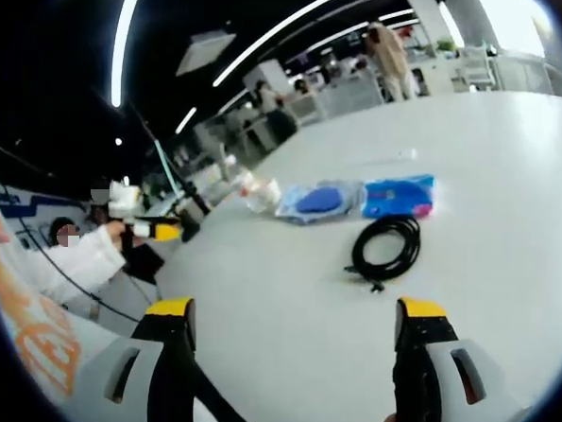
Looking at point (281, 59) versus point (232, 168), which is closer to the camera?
point (232, 168)

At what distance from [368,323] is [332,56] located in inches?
148.99

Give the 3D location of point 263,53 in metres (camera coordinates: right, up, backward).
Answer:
(-0.415, 3.384, -3.329)

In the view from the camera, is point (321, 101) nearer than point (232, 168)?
No

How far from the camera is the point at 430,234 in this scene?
228mm

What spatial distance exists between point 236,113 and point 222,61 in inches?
53.74

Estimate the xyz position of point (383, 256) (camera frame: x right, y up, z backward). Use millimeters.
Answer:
(144, -65, -250)

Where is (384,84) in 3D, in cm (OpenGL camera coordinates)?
(136.3, 169.5, -202.0)

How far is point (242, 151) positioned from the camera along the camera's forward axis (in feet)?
15.77

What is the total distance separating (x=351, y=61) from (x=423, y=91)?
125.0cm

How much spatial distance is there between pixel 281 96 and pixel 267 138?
1222 millimetres

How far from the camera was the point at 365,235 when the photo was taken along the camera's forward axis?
286 millimetres

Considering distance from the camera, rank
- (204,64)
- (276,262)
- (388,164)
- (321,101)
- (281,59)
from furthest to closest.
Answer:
(281,59)
(204,64)
(321,101)
(388,164)
(276,262)

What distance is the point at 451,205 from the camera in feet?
0.76

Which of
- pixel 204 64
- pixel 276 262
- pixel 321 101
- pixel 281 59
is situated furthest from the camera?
pixel 281 59

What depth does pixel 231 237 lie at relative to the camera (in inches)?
21.31

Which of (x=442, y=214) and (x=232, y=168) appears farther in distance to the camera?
(x=232, y=168)

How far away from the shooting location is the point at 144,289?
1.666 feet

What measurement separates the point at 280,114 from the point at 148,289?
3601 mm

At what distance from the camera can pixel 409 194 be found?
0.29 m

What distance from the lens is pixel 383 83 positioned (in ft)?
6.67

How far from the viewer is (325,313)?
0.23 meters

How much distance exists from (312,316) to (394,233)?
0.17 meters
